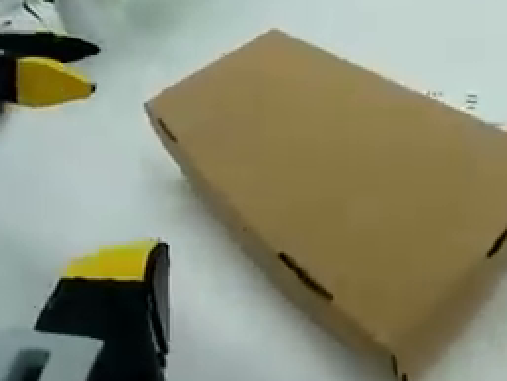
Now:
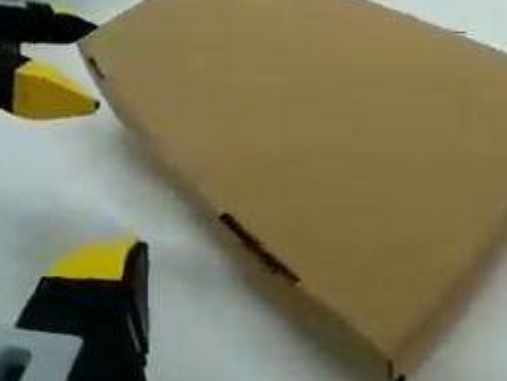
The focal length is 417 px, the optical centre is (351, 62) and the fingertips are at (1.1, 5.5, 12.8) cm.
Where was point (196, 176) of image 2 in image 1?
[253, 221]
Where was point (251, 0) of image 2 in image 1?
[289, 74]
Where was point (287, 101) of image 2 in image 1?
[321, 166]
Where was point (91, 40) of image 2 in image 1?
[158, 101]
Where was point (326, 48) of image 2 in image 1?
[352, 122]
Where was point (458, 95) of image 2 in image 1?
[453, 164]
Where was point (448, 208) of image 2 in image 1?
[439, 249]
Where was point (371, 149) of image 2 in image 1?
[384, 204]
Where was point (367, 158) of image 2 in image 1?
[381, 212]
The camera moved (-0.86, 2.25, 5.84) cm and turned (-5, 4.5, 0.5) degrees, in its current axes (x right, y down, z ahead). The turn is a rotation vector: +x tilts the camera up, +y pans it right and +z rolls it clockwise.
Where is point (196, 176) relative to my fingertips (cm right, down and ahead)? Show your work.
Match in image 1: (253, 221)
Lens distortion: too large to triangulate
Depth ≈ 15.6 cm
Right of the camera ≈ -6.3 cm
Down from the camera ≈ 4.6 cm
From the fingertips = (right, down, depth) − fingertips = (-6.3, 4.6, 15.6) − (1.1, 5.5, 12.8) = (-7.4, -0.9, 2.8) cm
Would closing now pinch that exact spot? no
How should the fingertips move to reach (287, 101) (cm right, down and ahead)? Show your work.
Match in image 1: (321, 166)
Lens distortion: too large to triangulate
Depth ≈ 18.8 cm
Right of the camera = (x − centre x) × depth / focal length = (287 − 351) × 18.8 / 417 = -2.9 cm
Down from the camera = (y − centre y) × depth / focal length = (101 − 62) × 18.8 / 417 = 1.8 cm
From the fingertips = (right, down, depth) − fingertips = (-2.9, 1.8, 18.8) − (1.1, 5.5, 12.8) = (-4.0, -3.7, 6.0) cm
Would closing now pinch that exact spot? no
